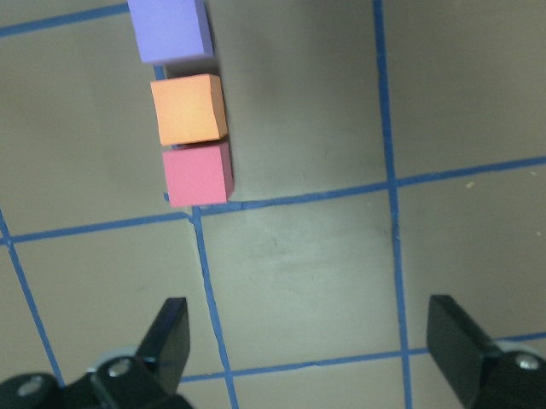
[INFO] required jaw opening for the orange cube located at (190, 111) (inches): 2.8
[INFO] the orange cube located at (190, 111) depth (from camera) (inches): 15.1
[INFO] estimated depth of the purple cube located at (171, 27) (inches): 14.2
